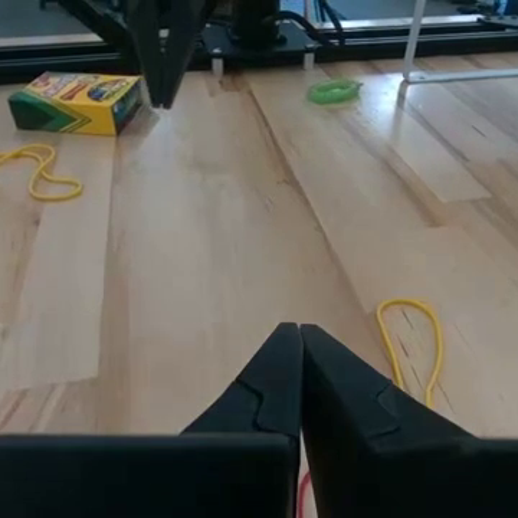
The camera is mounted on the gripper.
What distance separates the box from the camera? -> 400 millimetres.
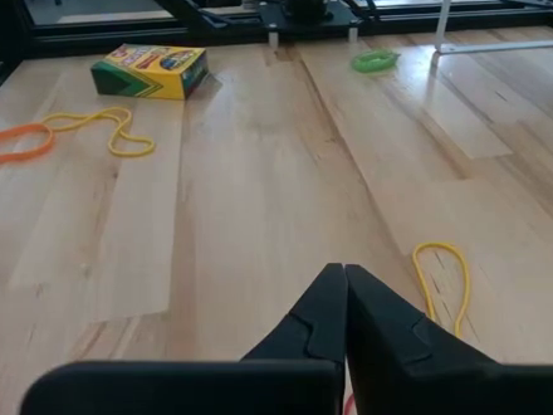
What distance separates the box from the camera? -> 400 millimetres.
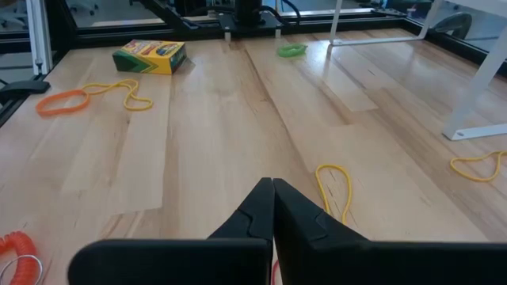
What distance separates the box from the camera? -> 400 millimetres.
